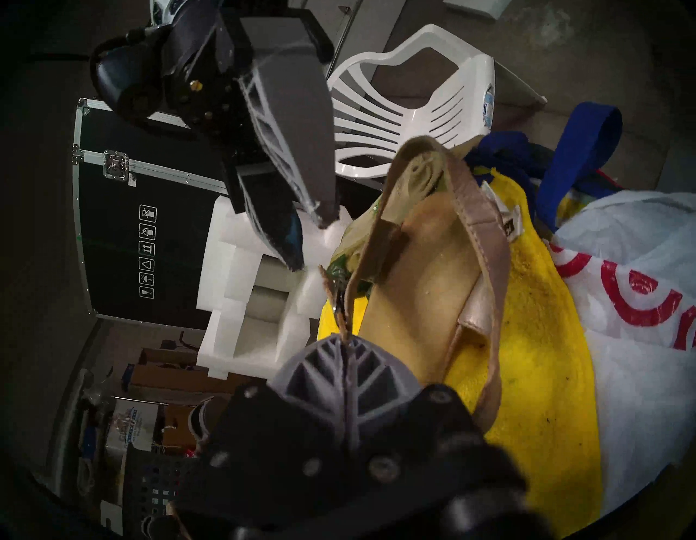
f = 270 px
Tell me the distance between point (x=328, y=19) and point (x=211, y=46).
[1] 110 centimeters
[2] 189 centimeters
[3] 560 centimeters
[4] 325 centimeters
4
Tell me the distance between point (x=568, y=132) and point (x=368, y=11).
[1] 159 centimeters
[2] 335 centimeters
2
Tell me the distance between point (x=165, y=462) and point (x=370, y=38).
[1] 354 centimeters
[2] 700 centimeters
1
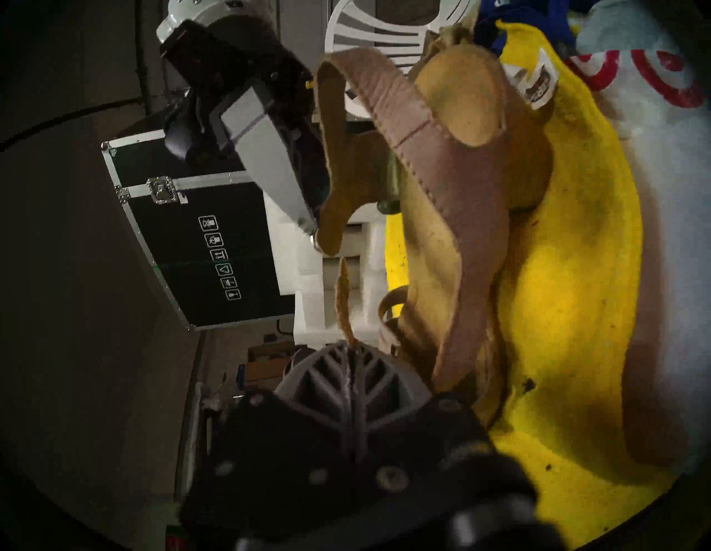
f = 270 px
Tell me the distance between point (x=277, y=418) and point (x=441, y=496).
[1] 4 centimeters
[2] 8 centimeters
[3] 2 centimeters
1
Tell me the distance between point (x=151, y=484) and point (x=424, y=453).
[1] 301 centimeters
[2] 154 centimeters
1
Tell me the distance between point (x=336, y=330) and point (x=202, y=370).
[1] 32 centimeters
[2] 253 centimeters
[3] 64 centimeters
[4] 127 centimeters
2
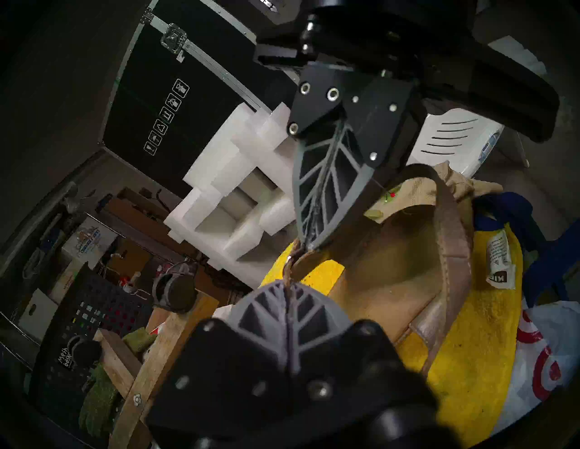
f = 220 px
Tell me the distance between point (x=138, y=113) and point (x=303, y=200).
[1] 203 centimeters
[2] 136 centimeters
[3] 60 centimeters
[4] 90 centimeters
2
Tell me the distance between point (x=135, y=55) and point (x=367, y=312).
[1] 71 centimeters
[2] 467 centimeters
[3] 133 centimeters
[4] 249 centimeters
3
Tell me the distance between point (x=218, y=166) and point (x=382, y=298).
[1] 154 centimeters
[2] 91 centimeters
[3] 262 centimeters
[4] 444 centimeters
2
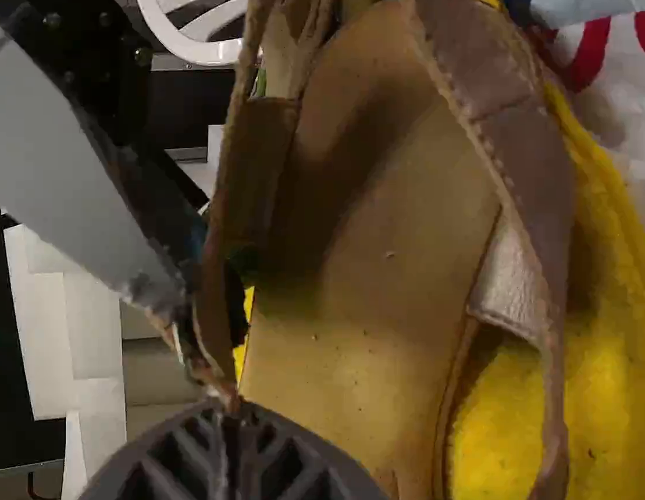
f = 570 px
Tell me the distance between point (x=147, y=237) and point (x=635, y=11).
[1] 16 centimeters
[2] 11 centimeters
[3] 35 centimeters
[4] 24 centimeters
2
Tell me the distance between point (x=643, y=334) and point (x=618, y=163).
[1] 4 centimeters
[2] 8 centimeters
1
Tell me the distance between point (x=47, y=108) and point (x=586, y=325).
[1] 11 centimeters
[2] 7 centimeters
1
